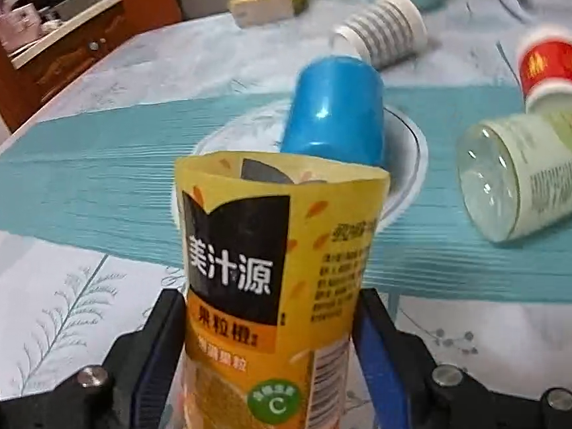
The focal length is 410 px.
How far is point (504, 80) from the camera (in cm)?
32.5
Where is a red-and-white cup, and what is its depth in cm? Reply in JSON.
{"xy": [551, 57], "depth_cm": 23.0}
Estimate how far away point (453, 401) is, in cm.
6.6
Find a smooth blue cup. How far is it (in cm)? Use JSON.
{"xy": [334, 120], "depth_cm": 24.5}
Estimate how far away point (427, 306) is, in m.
0.191
